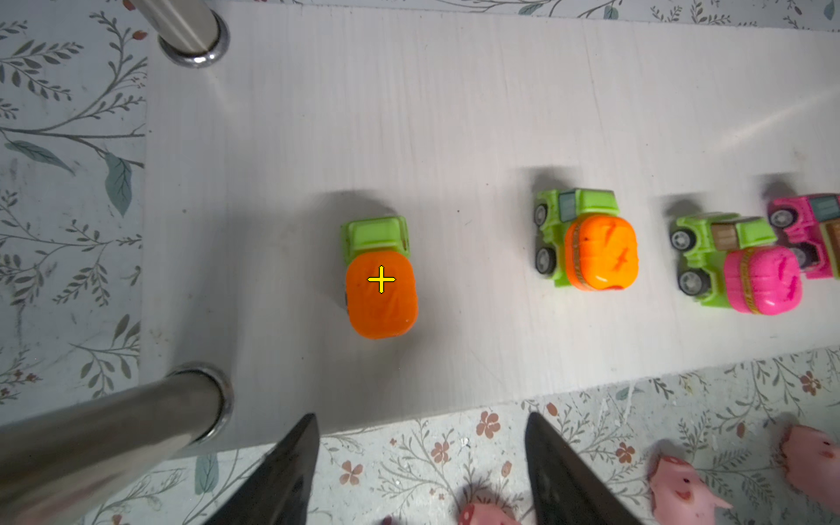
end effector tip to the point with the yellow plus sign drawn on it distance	5.1 centimeters
